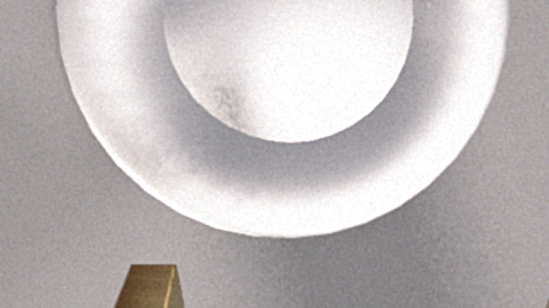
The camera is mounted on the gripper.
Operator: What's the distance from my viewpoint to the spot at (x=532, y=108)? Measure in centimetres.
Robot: Around 35.1 centimetres
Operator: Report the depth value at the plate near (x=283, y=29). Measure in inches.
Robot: Around 12.8 inches
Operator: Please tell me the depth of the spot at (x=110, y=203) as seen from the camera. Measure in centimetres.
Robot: Around 33.4 centimetres
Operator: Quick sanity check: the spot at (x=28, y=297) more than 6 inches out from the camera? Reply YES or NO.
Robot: YES
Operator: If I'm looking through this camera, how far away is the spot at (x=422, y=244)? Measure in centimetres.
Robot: Around 35.8 centimetres
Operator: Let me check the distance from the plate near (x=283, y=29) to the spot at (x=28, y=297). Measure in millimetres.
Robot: Around 184 millimetres
